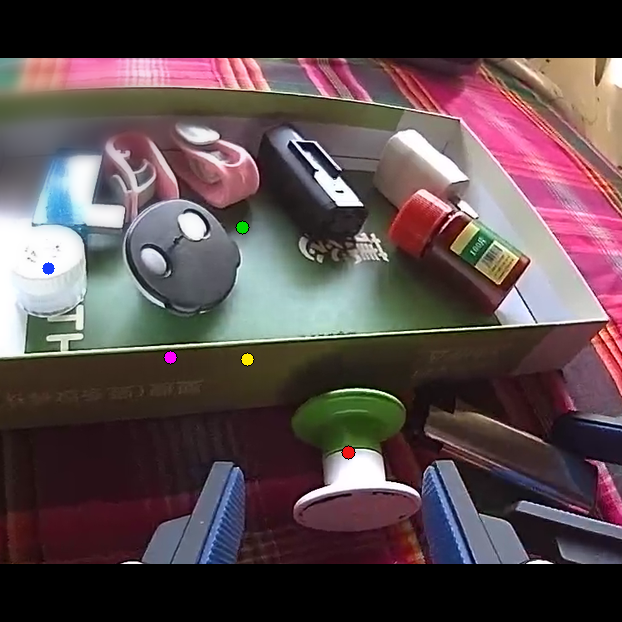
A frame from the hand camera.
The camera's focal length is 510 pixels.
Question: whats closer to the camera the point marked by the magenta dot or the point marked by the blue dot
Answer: the point marked by the magenta dot

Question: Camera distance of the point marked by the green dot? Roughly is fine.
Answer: around 21 cm

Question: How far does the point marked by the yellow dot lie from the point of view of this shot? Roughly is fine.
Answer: around 13 cm

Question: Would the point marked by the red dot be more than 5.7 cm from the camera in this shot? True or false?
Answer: true

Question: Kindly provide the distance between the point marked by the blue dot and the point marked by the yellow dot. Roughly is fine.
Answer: around 7 cm

